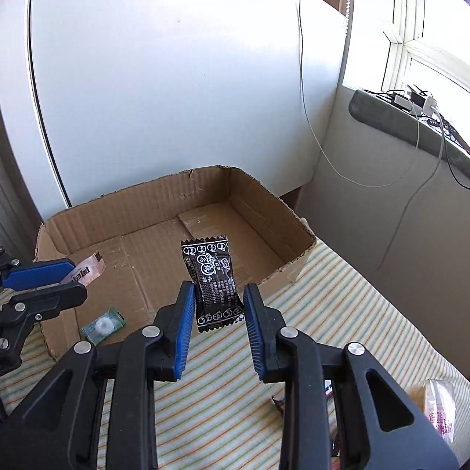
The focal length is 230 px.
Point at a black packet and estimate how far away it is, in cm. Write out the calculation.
Pixel: (208, 259)
Endpoints: (203, 238), (222, 326)
Size in the image = sqrt((222 - 203)**2 + (326 - 238)**2) = 90 px
True size ~ 5.0 cm
Distance = focal length * true size / size in the image = 230 * 5.0 / 90 = 12.8 cm
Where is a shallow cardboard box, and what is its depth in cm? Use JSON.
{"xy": [138, 226], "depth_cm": 28.1}
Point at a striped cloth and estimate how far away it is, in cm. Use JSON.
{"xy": [218, 420], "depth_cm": 14.0}
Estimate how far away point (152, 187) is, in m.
0.265
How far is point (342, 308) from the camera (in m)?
0.218
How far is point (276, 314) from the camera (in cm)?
9.2
